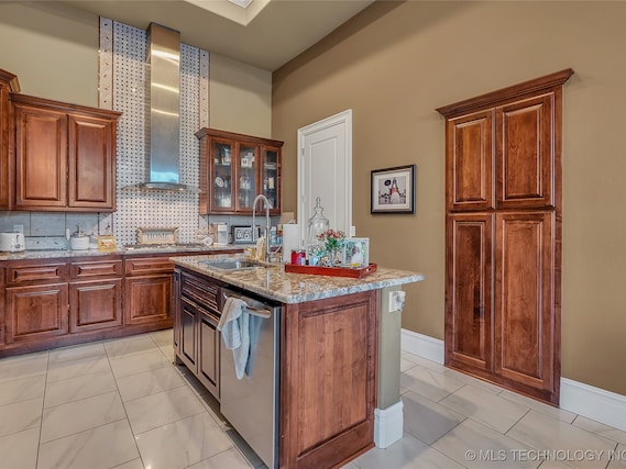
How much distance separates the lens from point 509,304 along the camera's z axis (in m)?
2.63

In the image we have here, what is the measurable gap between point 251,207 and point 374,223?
196cm

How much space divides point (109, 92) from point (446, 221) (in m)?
4.07

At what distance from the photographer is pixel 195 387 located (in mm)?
2626

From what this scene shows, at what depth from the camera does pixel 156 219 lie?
446 centimetres

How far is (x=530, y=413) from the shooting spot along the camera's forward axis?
7.54ft

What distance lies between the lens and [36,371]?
2.86 metres

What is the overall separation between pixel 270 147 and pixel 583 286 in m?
4.01

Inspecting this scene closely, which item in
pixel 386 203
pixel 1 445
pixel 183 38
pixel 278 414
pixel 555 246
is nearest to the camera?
pixel 278 414

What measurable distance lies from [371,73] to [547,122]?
1.95 meters

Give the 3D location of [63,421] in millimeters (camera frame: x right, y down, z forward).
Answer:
(-1580, 1184, 2173)

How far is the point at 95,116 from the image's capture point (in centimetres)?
370

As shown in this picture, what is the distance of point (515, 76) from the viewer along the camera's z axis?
8.58 ft

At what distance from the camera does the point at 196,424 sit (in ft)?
7.03

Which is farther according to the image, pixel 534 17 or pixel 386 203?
pixel 386 203

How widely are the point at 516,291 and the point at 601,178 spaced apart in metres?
0.94

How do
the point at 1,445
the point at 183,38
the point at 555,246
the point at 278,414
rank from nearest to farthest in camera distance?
the point at 278,414, the point at 1,445, the point at 555,246, the point at 183,38

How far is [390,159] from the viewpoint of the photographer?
3.56m

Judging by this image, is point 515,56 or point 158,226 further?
point 158,226

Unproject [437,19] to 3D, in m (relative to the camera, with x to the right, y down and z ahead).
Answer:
(1.14, -1.97, 3.12)

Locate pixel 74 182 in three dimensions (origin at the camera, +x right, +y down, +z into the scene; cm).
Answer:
(-251, -54, 360)

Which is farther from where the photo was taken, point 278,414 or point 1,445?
point 1,445

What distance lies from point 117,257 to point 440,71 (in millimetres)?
3683
